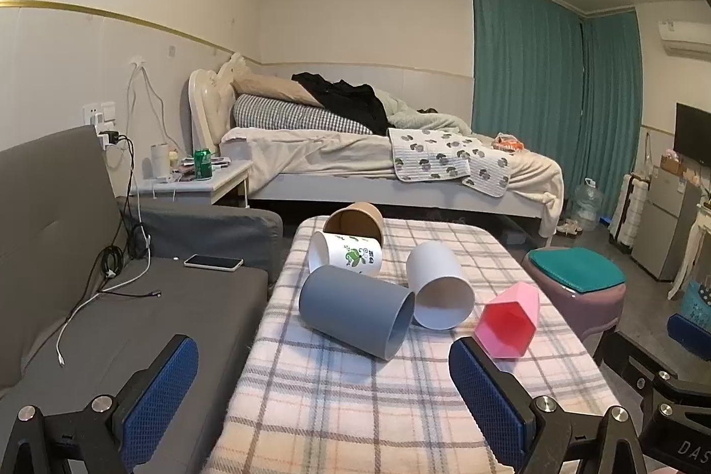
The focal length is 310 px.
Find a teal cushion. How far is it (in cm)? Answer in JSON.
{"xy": [577, 268], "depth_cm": 53.4}
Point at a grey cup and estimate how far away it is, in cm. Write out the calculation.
Pixel: (363, 311)
Edge pixels: (343, 342), (366, 275)
Apparent size = √((366 − 343)² + (342 − 275)²) = 71 px
Real size ≈ 6.7 cm
Distance = focal length × real size / apparent size = 310 × 6.7 / 71 = 29.3 cm
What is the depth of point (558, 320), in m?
0.32
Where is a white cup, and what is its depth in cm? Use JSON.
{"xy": [348, 252], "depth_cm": 37.9}
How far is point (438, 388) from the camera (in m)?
0.25
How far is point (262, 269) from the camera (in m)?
0.85
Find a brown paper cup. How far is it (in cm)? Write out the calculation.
Pixel: (363, 221)
Edge pixels: (331, 214), (383, 225)
Apparent size = √((383 − 331)² + (225 − 214)²) = 53 px
Real size ≈ 7.5 cm
Distance = focal length × real size / apparent size = 310 × 7.5 / 53 = 43.9 cm
